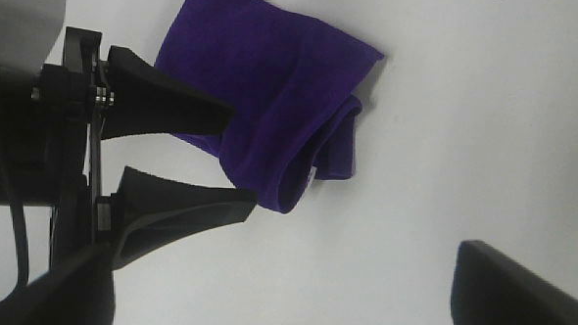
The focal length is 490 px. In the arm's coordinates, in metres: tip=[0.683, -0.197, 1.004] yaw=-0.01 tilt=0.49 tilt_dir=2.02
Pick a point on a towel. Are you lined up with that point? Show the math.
Towel: pixel (272, 100)
Going straight down, the gripper lands at: (350, 215)
Gap right in the image ≈ -0.061 m
Gap up in the image ≈ 0.090 m
Image right, in the arm's axes = (cos(yaw), sin(yaw)) = (cos(-0.01), sin(-0.01)) = (1.000, -0.010)
Image up, in the arm's axes = (-sin(yaw), cos(yaw)) = (0.010, 1.000)
Move = gap right * image right + gap up * image up = -0.061 * (1.000, -0.010) + 0.090 * (0.010, 1.000) = (-0.060, 0.091) m
New position = tip + move = (0.683, -0.197) + (-0.060, 0.091) = (0.623, -0.106) m
Distance to move = sqrt((-0.060)^2 + 0.091^2) = 0.109 m
Lined up (within 0.02 m)? 0.109 >= 0.02, so no
